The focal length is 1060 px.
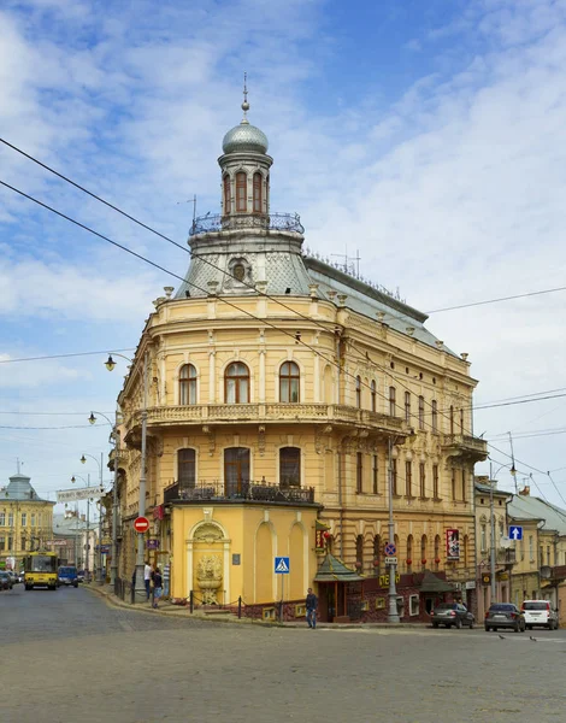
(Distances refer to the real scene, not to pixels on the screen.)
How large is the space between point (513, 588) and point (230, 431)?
123 ft

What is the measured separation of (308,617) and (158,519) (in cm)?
1214

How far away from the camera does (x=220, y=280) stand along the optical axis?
48656 mm

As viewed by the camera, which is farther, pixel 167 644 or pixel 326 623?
pixel 326 623

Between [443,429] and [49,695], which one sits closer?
[49,695]

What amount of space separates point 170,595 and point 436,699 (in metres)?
26.5

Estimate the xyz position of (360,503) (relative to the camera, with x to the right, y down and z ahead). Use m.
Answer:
(3.62, 6.60, 49.56)

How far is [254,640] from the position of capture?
2738 cm

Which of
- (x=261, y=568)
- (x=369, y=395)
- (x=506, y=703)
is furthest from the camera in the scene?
(x=369, y=395)

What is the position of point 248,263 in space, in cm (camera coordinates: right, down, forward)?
(-159, -455, 4922)

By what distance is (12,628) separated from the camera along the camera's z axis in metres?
30.0

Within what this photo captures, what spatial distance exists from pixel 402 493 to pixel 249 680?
38042 mm

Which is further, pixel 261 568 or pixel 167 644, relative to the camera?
pixel 261 568

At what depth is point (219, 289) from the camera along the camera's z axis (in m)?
47.5

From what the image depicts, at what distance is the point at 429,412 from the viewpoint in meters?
60.3

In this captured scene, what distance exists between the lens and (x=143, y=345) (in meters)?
52.7

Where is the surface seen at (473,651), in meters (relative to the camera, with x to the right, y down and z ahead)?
(4.68, 7.10, 26.05)

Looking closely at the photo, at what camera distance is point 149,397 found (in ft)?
165

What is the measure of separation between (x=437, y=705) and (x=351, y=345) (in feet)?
111

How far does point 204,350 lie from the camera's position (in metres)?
46.1

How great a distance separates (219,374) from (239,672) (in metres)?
26.9

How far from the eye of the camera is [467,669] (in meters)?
20.8

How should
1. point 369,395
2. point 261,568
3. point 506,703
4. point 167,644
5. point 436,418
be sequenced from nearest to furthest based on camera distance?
point 506,703, point 167,644, point 261,568, point 369,395, point 436,418
